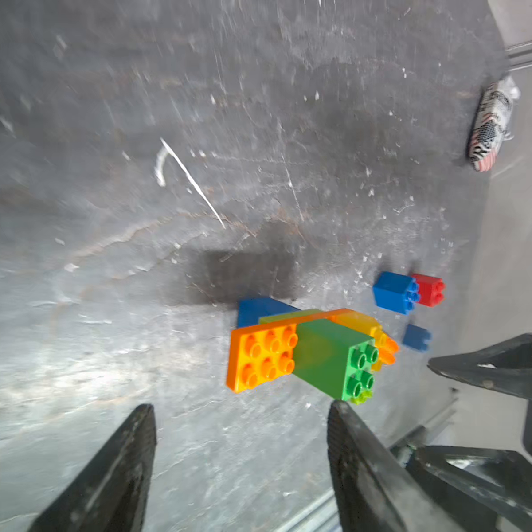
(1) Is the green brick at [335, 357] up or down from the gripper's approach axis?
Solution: Down
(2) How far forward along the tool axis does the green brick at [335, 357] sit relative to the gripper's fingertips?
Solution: Roughly 6.4 cm
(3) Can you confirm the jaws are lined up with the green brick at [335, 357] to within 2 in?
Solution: No
